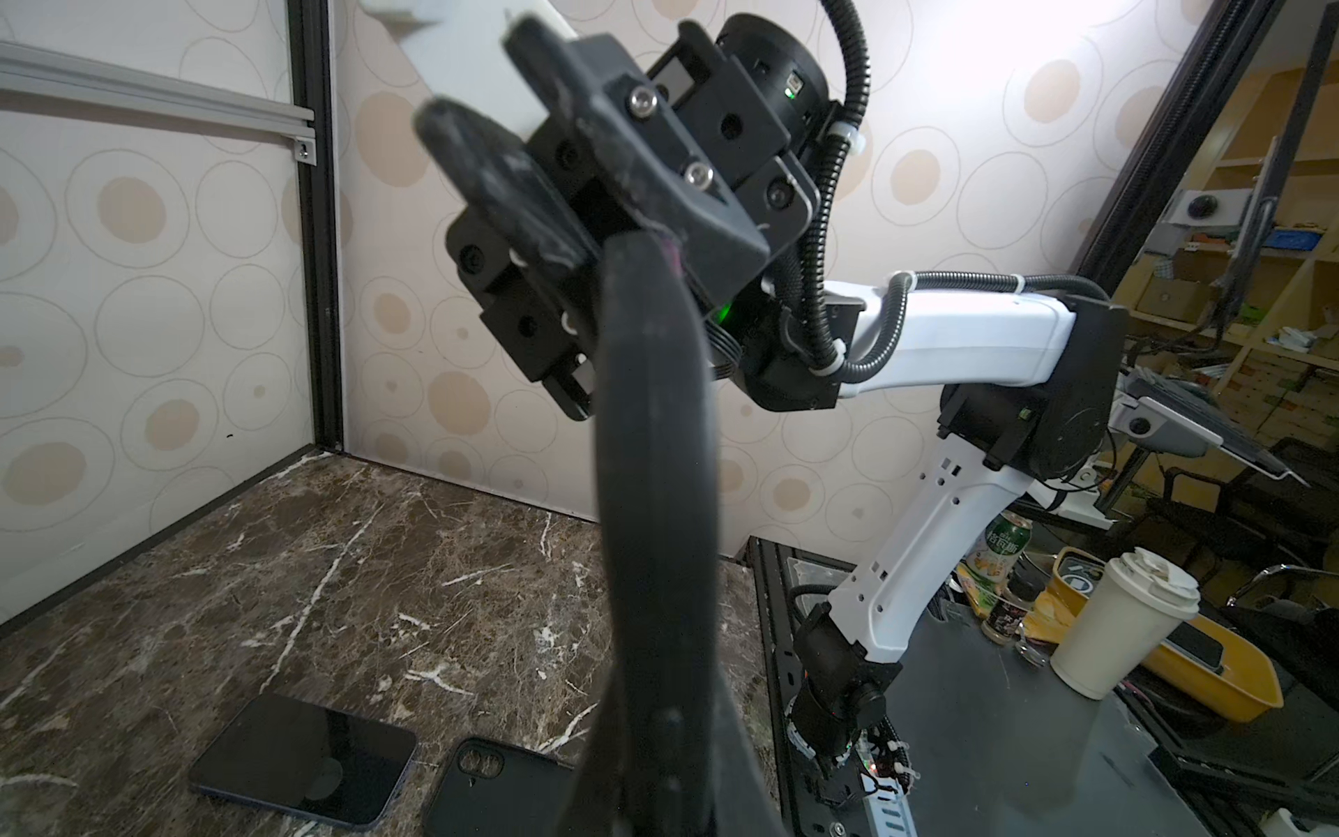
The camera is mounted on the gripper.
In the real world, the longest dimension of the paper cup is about 8.1in.
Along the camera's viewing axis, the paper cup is 24.2in out.
